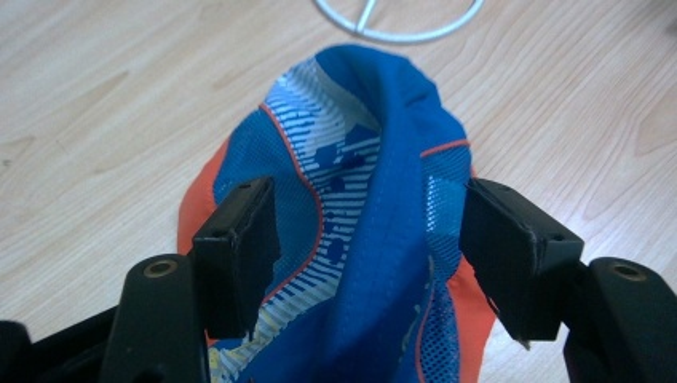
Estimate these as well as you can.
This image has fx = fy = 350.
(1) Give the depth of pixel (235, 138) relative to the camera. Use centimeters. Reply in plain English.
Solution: The distance from the camera to pixel (235, 138) is 17.2 centimeters.
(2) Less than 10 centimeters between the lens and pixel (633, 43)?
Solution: nope
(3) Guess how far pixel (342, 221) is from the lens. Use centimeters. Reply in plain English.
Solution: In camera coordinates, pixel (342, 221) has a depth of 15.8 centimeters.
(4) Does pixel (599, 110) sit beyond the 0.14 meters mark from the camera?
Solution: yep
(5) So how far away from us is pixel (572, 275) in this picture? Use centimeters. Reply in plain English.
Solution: The estimated depth of pixel (572, 275) from the camera is 6.9 centimeters.
